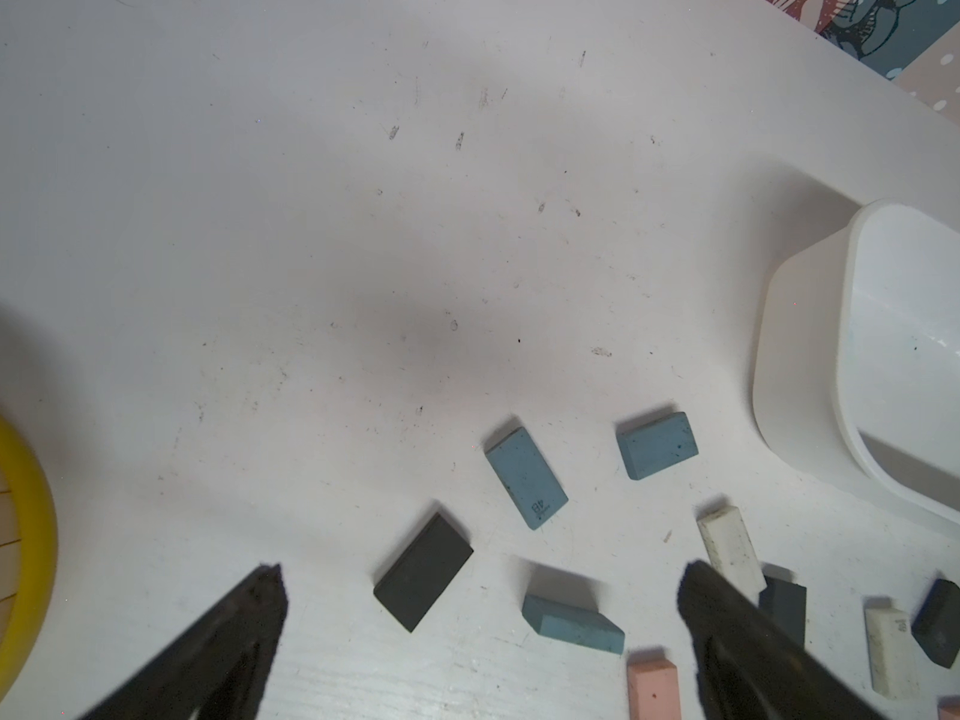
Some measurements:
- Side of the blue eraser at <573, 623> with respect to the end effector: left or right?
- Right.
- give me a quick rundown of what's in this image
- A gripper's two dark fingers are over a scuffed white surface with scattered blue, black, white and pink eraser-like blocks, a white container on the right and a yellow-rimmed object on the left.
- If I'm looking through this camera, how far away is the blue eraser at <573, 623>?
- Around 19.3 centimeters.
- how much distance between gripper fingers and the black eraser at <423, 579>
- Around 11.4 centimeters.
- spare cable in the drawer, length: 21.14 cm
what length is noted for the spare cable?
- 21.14 cm
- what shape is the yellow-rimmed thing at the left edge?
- Its visible edge is curved, like part of a circle.
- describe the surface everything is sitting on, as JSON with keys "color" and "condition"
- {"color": "white", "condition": "scuffed, with small dark marks"}
